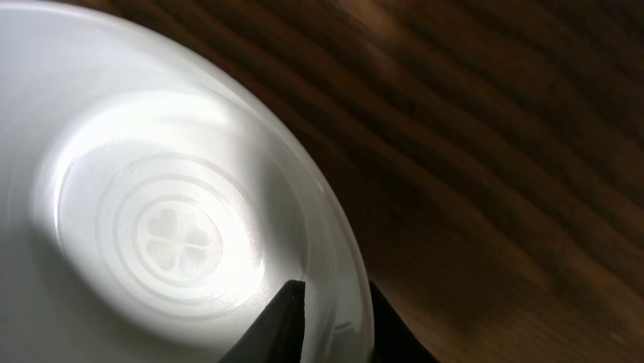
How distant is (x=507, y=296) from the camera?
107 millimetres

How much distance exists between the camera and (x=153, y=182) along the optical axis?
0.100 metres

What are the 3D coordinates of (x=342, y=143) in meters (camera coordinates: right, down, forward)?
(0.005, -0.012, 0.099)

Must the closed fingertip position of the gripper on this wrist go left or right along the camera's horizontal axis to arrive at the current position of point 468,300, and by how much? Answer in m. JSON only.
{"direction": "right", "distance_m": 0.049}

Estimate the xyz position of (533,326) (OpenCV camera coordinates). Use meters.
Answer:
(0.070, 0.048, 0.108)

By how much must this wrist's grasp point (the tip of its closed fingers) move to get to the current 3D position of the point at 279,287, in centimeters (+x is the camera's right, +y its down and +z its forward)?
(-1.4, 0.0, 1.0)

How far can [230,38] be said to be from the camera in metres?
0.094

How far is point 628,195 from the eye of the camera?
0.318ft

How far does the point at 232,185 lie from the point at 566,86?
0.100 meters

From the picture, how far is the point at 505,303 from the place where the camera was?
10.7 centimetres

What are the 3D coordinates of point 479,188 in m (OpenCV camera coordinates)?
(0.047, 0.002, 0.099)

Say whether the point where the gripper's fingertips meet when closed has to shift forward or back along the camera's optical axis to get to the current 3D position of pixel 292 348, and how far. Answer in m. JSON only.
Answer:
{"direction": "back", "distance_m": 0.024}

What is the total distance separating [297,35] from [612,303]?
130 millimetres

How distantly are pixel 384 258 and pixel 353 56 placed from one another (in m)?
0.063

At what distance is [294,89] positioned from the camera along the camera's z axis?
0.316 ft

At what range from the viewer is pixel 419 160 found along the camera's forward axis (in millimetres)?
99

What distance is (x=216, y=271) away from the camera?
0.350 feet

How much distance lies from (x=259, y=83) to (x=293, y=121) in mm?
15

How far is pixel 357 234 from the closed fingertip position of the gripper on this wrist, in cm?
2.3

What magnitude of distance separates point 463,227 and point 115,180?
11.0 centimetres

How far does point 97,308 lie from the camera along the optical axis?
114 millimetres
